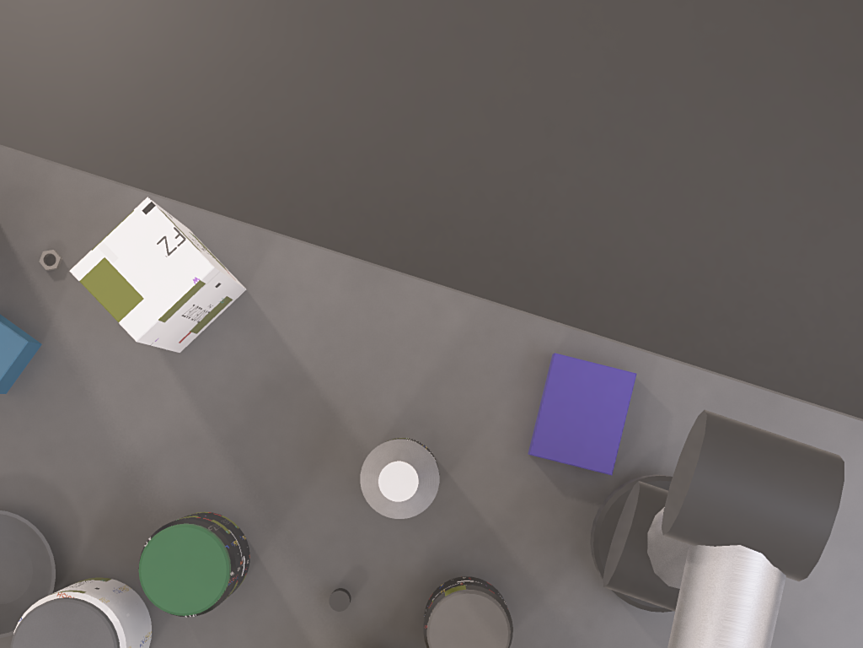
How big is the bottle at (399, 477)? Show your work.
Actual span ≈ 6.2 cm
Endpoints: (399, 438), (399, 518)
Span in the image = 518 − 438 = 80 px
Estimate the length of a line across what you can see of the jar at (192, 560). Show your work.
Actual span ≈ 7.4 cm
Endpoints: (173, 521), (216, 607)
Span in the image = √((216 − 173)² + (607 − 521)²) = 96 px
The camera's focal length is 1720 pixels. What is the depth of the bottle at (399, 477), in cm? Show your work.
Distance from the camera = focal length × actual span / span in the image = 1720 × 6.2 / 80 = 133.3 cm
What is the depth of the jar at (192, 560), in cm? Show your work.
Distance from the camera = focal length × actual span / span in the image = 1720 × 7.4 / 96 = 132.6 cm
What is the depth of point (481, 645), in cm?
136.1
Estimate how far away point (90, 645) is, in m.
1.316
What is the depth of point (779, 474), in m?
1.089
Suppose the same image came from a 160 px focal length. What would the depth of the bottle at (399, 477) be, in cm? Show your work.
Distance from the camera = focal length × actual span / span in the image = 160 × 6.2 / 80 = 12.4 cm
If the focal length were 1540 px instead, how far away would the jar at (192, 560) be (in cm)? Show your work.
Distance from the camera = focal length × actual span / span in the image = 1540 × 7.4 / 96 = 118.7 cm
